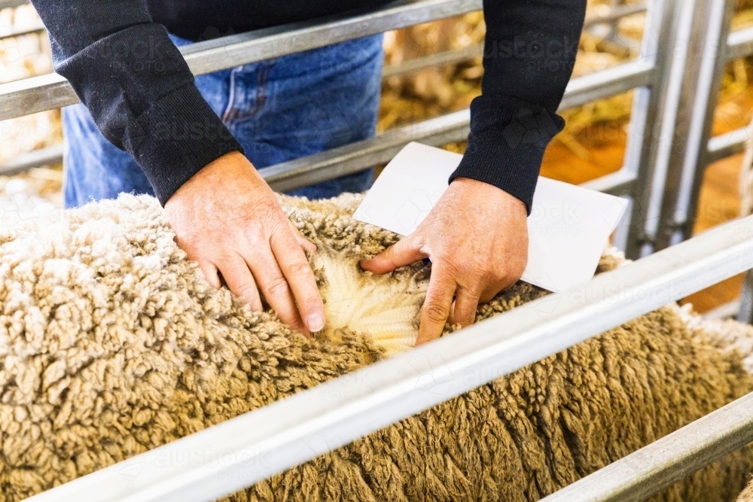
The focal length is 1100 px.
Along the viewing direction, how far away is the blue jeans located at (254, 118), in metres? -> Approximately 1.321 metres.
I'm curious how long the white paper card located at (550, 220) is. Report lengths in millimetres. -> Approximately 235 millimetres.
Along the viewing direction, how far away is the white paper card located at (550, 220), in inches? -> Approximately 43.0 inches.
